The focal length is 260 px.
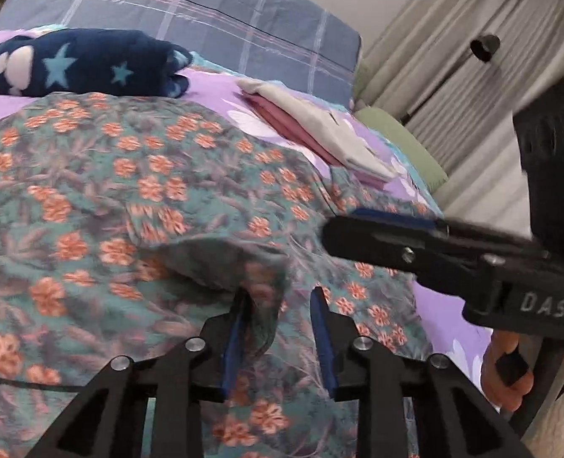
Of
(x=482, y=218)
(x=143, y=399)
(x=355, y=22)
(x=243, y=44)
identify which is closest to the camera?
(x=143, y=399)

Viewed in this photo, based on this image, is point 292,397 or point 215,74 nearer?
point 292,397

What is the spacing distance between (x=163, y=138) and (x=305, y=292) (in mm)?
173

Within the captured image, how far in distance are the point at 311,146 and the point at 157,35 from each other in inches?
24.83

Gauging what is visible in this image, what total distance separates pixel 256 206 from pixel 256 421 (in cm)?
15.9

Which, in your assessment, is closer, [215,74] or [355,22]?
[215,74]

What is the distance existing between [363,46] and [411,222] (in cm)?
172.0

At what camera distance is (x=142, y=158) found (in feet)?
0.569

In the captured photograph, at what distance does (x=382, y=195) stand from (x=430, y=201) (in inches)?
24.06

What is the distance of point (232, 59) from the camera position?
73.0 centimetres

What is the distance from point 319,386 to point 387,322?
3.65 inches

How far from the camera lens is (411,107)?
1.176 metres

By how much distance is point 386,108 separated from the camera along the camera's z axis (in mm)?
1282

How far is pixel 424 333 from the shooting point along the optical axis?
20.4cm

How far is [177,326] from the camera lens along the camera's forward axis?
0.117 meters

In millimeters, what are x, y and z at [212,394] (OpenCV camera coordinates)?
(-20, 47, 61)

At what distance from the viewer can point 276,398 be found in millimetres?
117

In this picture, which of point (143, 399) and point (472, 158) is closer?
point (143, 399)

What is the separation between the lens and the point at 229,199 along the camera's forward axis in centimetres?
20.0

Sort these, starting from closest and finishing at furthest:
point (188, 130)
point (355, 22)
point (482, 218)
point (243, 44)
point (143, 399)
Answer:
point (143, 399)
point (188, 130)
point (243, 44)
point (482, 218)
point (355, 22)

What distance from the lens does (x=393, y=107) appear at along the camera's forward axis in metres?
1.250

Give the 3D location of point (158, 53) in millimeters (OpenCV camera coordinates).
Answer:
(-135, -193, 212)

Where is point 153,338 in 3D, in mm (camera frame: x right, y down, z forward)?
(-62, 53, 106)
